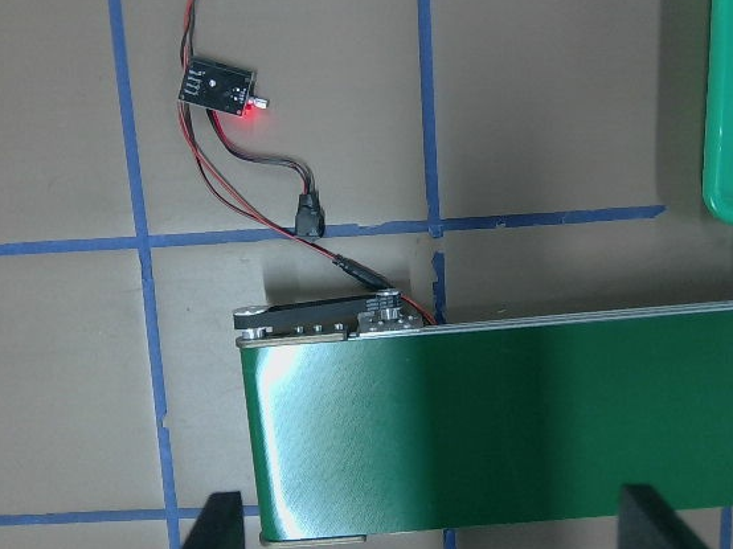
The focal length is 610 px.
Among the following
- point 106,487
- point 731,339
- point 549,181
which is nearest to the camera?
point 731,339

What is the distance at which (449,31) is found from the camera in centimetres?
48.0

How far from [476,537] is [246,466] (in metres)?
0.210

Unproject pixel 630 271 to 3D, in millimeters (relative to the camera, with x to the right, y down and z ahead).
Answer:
(216, -2, 499)

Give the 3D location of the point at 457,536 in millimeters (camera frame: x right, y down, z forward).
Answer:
(79, 229, 532)

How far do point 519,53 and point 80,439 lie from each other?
1.598 ft

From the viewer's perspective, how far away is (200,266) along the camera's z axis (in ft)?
1.674

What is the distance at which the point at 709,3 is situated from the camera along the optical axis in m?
0.471

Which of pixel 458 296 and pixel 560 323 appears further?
pixel 458 296

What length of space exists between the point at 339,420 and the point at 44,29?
0.382 meters

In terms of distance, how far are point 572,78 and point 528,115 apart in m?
0.044

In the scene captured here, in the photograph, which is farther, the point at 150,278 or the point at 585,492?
the point at 150,278

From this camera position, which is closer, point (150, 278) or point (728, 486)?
point (728, 486)

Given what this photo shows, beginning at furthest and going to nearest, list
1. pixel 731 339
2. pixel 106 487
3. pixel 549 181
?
pixel 106 487 → pixel 549 181 → pixel 731 339

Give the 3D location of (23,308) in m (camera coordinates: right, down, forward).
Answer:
(-0.288, 0.029, 0.519)

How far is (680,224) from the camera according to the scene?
0.493 metres

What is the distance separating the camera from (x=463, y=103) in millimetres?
487

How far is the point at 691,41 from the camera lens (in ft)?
1.559

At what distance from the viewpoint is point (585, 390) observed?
0.435 metres

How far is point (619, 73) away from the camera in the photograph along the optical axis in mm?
480

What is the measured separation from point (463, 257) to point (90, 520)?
399mm

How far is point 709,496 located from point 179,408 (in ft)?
1.387

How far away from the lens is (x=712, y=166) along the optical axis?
0.461 metres
